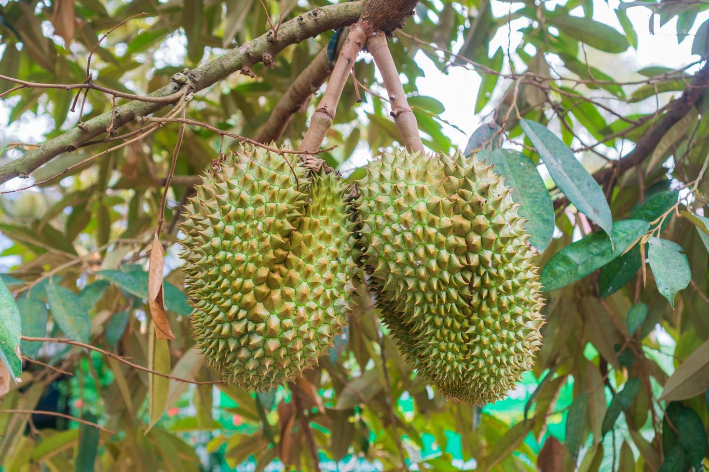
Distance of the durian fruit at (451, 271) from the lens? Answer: The durian fruit at (451, 271) sits about 67.9 cm away.
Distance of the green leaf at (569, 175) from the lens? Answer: The green leaf at (569, 175) sits about 72.9 cm away.
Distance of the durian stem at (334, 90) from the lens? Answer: The durian stem at (334, 90) sits about 72.7 cm away.
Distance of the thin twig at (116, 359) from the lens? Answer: The thin twig at (116, 359) sits about 69.4 cm away.
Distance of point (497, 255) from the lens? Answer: Point (497, 255) sits about 67.6 cm away.
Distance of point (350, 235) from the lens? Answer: Point (350, 235) sits about 70.6 cm away.
